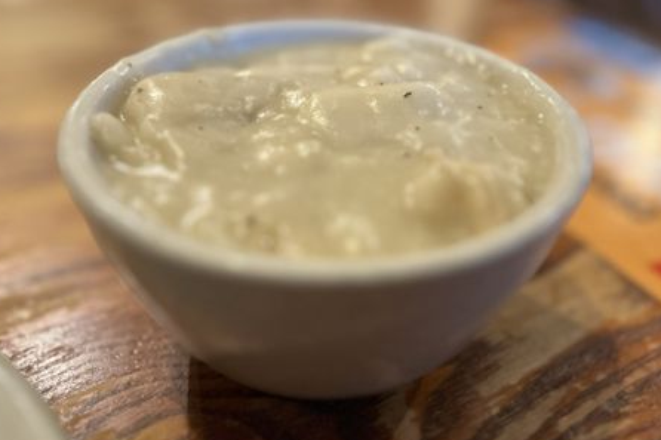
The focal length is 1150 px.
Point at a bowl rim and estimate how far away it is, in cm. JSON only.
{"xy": [314, 268], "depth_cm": 23.1}
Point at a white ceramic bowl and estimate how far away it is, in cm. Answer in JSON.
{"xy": [311, 297], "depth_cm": 23.2}
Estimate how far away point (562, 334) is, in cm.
30.9
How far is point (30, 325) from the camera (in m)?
0.305
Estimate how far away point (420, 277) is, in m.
0.232
